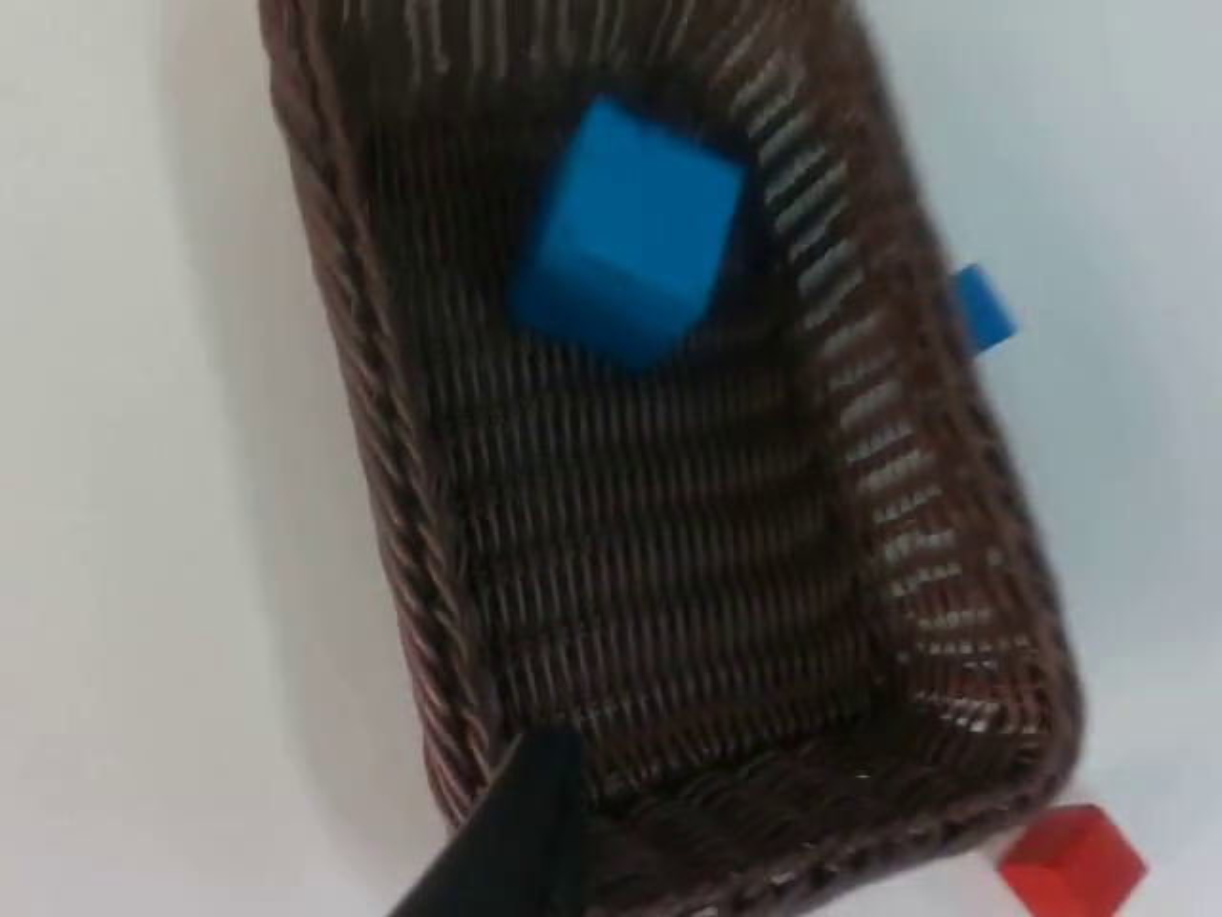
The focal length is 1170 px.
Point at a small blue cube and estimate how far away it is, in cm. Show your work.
Location: (621, 262)
Endpoints: (588, 347), (671, 134)
Span in the image = sqrt((671 - 588)**2 + (347 - 134)**2) = 229 px
Physical span ~ 6.8 cm
Depth = focal length * physical span / span in the image = 1170 * 6.8 / 229 = 34.7 cm
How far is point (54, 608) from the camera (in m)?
0.322
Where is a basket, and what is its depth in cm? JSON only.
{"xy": [749, 562], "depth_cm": 38.5}
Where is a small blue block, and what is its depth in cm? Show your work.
Location: (990, 325)
Endpoints: (962, 272), (997, 342)
Span in the image = sqrt((997 - 962)**2 + (342 - 272)**2) = 78 px
Physical span ~ 2.8 cm
Depth = focal length * physical span / span in the image = 1170 * 2.8 / 78 = 42.0 cm
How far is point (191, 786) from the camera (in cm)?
32.1
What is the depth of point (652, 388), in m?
0.389
